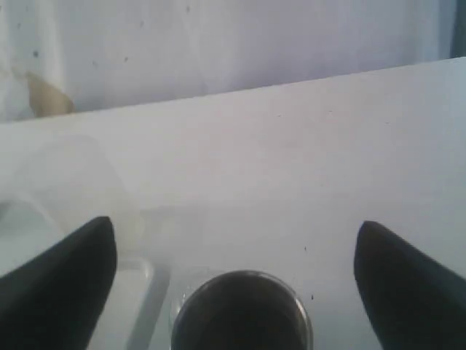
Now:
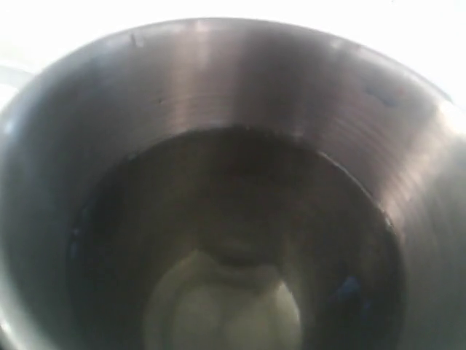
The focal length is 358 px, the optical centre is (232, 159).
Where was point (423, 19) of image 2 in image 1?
[357, 114]
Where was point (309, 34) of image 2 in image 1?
[247, 275]
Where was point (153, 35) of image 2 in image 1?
[198, 296]
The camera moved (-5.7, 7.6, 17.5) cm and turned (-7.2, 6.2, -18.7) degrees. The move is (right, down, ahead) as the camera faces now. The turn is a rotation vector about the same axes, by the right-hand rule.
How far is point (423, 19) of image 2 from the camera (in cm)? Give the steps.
Same point in image 1: (357, 114)
Lens distortion: small
With the camera's turn undone = (357, 114) rotated by (7.2, -6.2, 18.7) degrees = (332, 106)
Parallax in x = 332 − 423 = -91 px
Pixels from centre = 332 − 232 = 100 px
Depth = (focal length × move right − pixels from centre × move ahead) / parallax = (358 × (-5.7) − 100 × 17.5) / (-91) = (-2040.6 − 1750) / (-91) = -3790.6 / (-91) = 41.7 cm
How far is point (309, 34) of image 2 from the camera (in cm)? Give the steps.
Same point in image 1: (247, 275)
Lens distortion: small
With the camera's turn undone = (247, 275) rotated by (7.2, -6.2, 18.7) degrees = (179, 221)
Parallax in y = 221 − 34 = 187 px
Pixels from centre = 221 − 159 = 62 px
Depth = (focal length × move down − pixels from centre × move ahead) / parallax = (358 × 7.6 − 62 × 17.5) / 187 = (2720.8 − 1085) / 187 = 1635.8 / 187 = 8.7 cm
